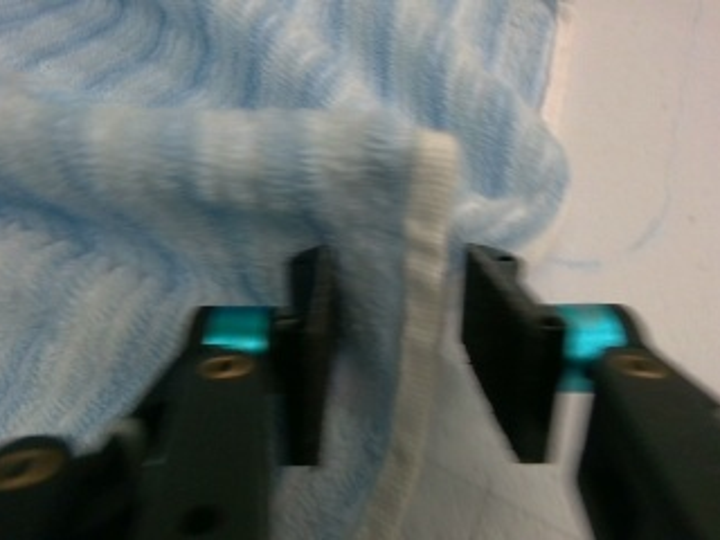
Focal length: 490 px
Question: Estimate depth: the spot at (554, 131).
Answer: It's roughly 15.0 cm from the lens.

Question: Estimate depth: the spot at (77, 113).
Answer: It's roughly 10.7 cm from the lens.

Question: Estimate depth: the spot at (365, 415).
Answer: It's roughly 8.8 cm from the lens.

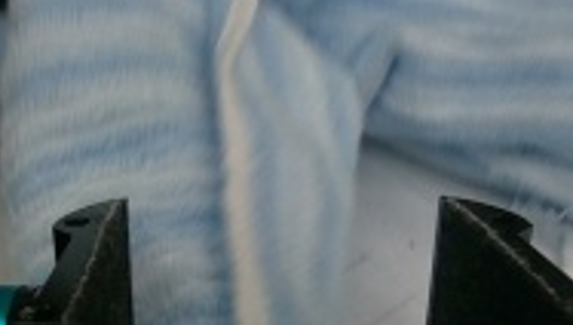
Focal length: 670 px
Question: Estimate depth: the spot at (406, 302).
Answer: It's roughly 17.8 cm from the lens.

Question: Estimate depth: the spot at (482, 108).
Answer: It's roughly 20.7 cm from the lens.

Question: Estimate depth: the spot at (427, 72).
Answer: It's roughly 21.6 cm from the lens.

